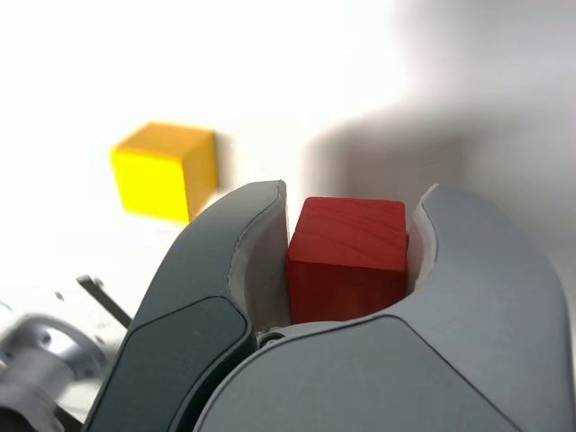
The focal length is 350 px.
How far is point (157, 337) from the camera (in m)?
0.07
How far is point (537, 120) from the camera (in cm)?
15.7
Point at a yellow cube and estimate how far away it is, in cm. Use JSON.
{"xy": [165, 164], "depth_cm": 16.9}
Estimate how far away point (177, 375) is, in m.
0.06
